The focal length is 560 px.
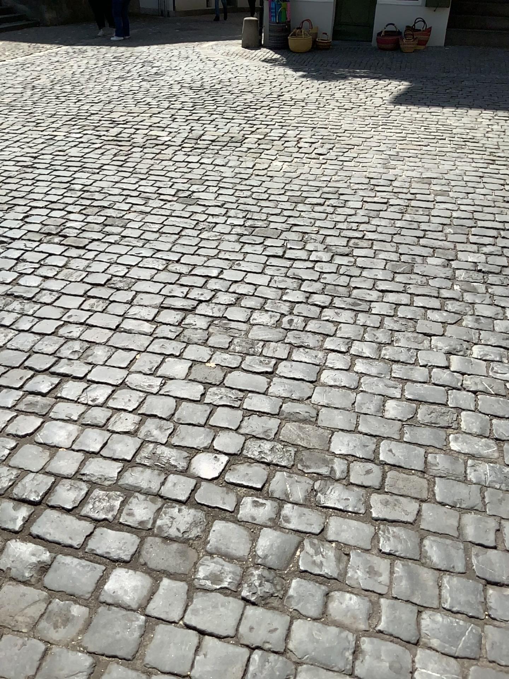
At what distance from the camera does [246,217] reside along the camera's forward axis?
3816 millimetres

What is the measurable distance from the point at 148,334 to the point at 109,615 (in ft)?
4.53

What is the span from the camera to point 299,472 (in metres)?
2.02

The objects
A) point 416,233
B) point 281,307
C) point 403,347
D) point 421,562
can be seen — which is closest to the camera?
point 421,562

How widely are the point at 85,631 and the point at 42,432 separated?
84 centimetres

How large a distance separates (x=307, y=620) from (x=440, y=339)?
1.53 m

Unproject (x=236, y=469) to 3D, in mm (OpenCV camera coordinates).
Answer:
(-71, 475, 2033)

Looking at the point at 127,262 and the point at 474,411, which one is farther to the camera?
the point at 127,262

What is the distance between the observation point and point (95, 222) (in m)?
3.82

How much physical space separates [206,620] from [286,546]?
0.34 metres

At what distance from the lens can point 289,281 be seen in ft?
10.3

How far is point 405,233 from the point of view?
3670 mm

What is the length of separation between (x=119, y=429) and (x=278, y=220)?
2089 millimetres

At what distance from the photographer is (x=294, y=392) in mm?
2375

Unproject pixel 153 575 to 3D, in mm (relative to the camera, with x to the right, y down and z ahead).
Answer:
(-303, 709, 1680)

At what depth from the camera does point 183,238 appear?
3586mm

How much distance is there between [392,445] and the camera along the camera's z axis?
6.96 ft

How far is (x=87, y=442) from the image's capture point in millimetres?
2119

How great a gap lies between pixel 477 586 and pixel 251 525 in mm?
698

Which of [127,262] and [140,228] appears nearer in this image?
[127,262]

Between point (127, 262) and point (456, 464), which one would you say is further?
point (127, 262)

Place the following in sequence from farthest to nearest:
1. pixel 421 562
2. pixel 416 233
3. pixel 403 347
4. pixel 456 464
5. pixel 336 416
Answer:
pixel 416 233, pixel 403 347, pixel 336 416, pixel 456 464, pixel 421 562

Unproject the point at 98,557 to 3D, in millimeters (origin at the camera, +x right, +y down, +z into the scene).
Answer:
(-482, 671, 1726)
